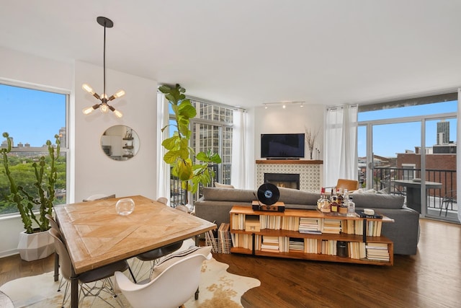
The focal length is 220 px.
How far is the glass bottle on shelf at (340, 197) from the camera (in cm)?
267.4
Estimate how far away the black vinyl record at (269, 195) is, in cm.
267.2
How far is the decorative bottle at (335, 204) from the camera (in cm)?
258.0
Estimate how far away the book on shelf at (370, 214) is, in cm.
241.2
